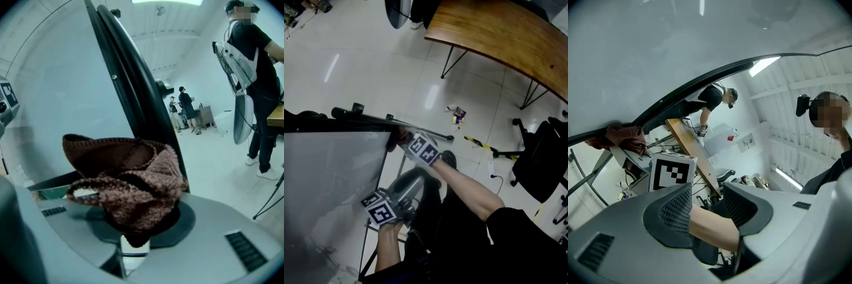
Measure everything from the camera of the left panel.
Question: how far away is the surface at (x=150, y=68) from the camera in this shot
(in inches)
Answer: Approximately 100.7 in.

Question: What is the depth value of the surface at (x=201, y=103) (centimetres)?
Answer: That's 254.0 cm.

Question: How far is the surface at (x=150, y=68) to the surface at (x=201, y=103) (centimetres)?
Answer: Looks like 231.7 cm.

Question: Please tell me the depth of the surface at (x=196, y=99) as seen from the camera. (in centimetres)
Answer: Close to 272.5 cm.

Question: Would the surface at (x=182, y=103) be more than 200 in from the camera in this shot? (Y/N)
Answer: N

